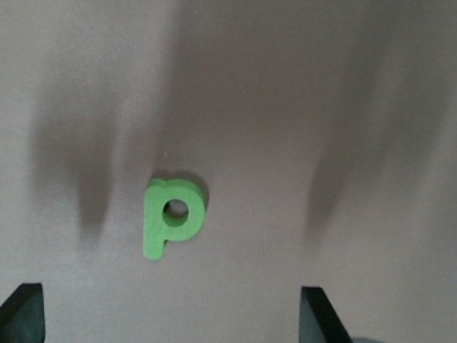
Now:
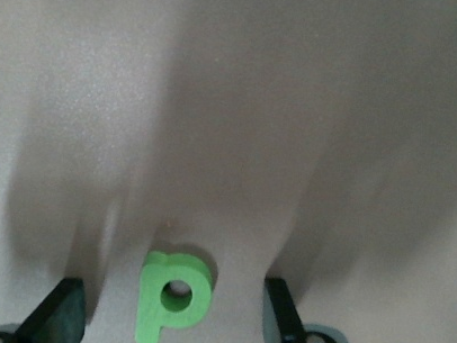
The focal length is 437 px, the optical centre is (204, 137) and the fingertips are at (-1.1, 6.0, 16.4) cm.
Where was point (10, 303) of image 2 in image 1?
[36, 230]
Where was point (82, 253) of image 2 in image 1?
[95, 182]
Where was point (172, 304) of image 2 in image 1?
[172, 221]
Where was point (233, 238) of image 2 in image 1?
[222, 165]
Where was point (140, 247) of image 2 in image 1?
[143, 175]
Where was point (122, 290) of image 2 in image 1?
[130, 213]
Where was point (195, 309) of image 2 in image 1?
[192, 223]
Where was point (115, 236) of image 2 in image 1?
[122, 167]
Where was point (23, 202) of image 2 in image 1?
[43, 143]
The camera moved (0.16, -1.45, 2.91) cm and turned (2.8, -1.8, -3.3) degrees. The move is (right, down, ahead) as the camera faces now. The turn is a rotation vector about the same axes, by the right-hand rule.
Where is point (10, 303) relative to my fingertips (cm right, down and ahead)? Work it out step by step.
Same point in image 1: (36, 230)
Lens distortion: small
With the camera's turn undone = (36, 230) rotated by (-2.8, 1.8, 3.3) degrees = (44, 242)
Parallax in y = 242 - 303 = -61 px
Pixels from centre = 242 - 137 = 105 px
Depth = (focal length * move down - pixels from centre * move ahead) / parallax = (437 * (-1.45) - 105 * 2.91) / (-61) = (-633.65 - 305.55) / (-61) = -939.2 / (-61) = 15.4 cm
Right of the camera = (x - centre x) * depth / focal length = (10 - 204) * 15.4 / 437 = -6.8 cm
Down from the camera = (y - centre y) * depth / focal length = (303 - 137) * 15.4 / 437 = 5.8 cm
Offset = (right, down, depth) - fingertips = (-6.8, 5.8, 15.4) - (-1.1, 6.0, 16.4) = (-5.7, -0.2, -1.0) cm
Would closing now pinch that exact spot? no
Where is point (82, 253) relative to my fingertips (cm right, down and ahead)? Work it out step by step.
Same point in image 1: (95, 182)
Lens distortion: small
With the camera's turn undone = (95, 182) rotated by (-2.8, 1.8, 3.3) degrees = (106, 197)
Parallax in y = 197 - 253 = -56 px
Pixels from centre = 197 - 137 = 60 px
Depth = (focal length * move down - pixels from centre * move ahead) / parallax = (437 * (-1.45) - 60 * 2.91) / (-56) = (-633.65 - 174.6) / (-56) = -808.25 / (-56) = 14.4 cm
Right of the camera = (x - centre x) * depth / focal length = (82 - 204) * 14.4 / 437 = -4.0 cm
Down from the camera = (y - centre y) * depth / focal length = (253 - 137) * 14.4 / 437 = 3.8 cm
Offset = (right, down, depth) - fingertips = (-4.0, 3.8, 14.4) - (-1.1, 6.0, 16.4) = (-2.9, -2.2, -2.0) cm
Would closing now pinch that exact spot? no
